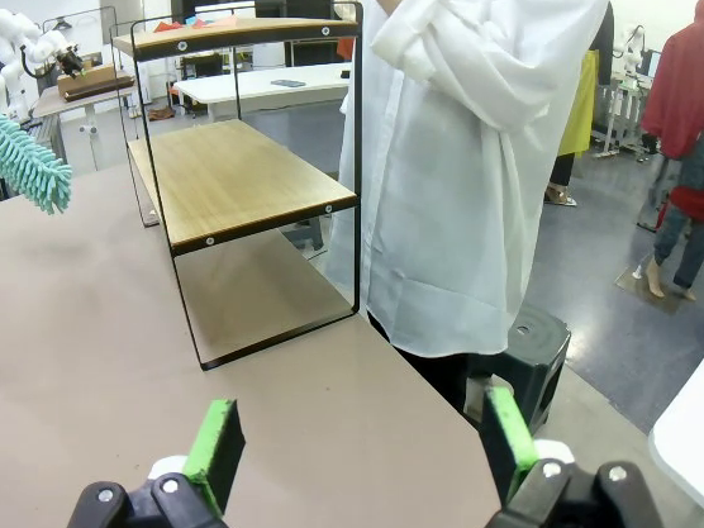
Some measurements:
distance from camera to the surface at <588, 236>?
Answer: 246.8 cm
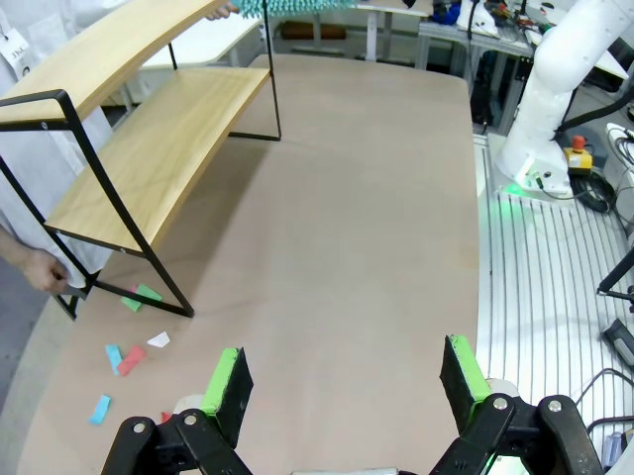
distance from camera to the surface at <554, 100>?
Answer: 62.7 cm
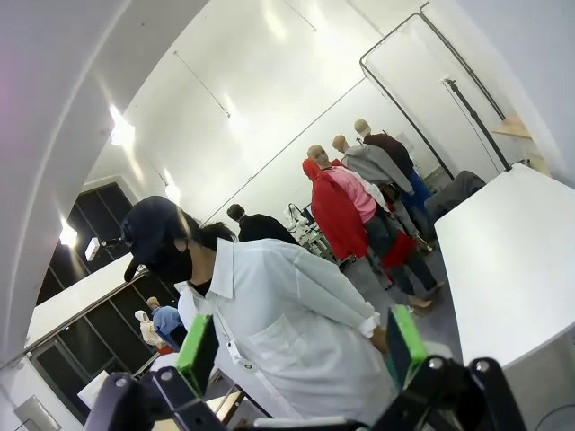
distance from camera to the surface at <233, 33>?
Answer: 510.1 cm
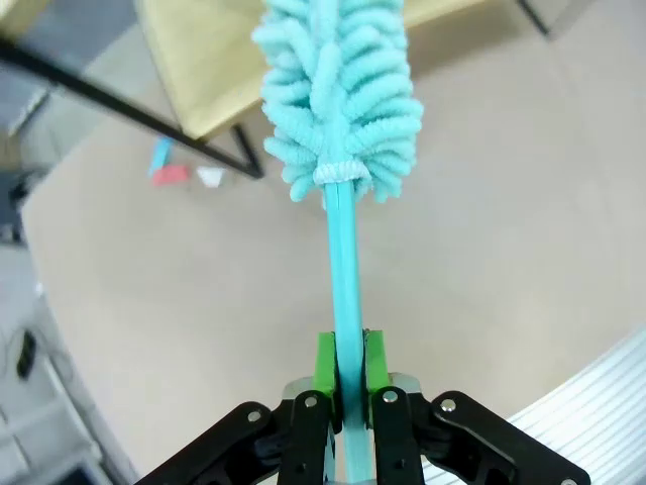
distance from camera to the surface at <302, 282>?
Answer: 39.9 cm
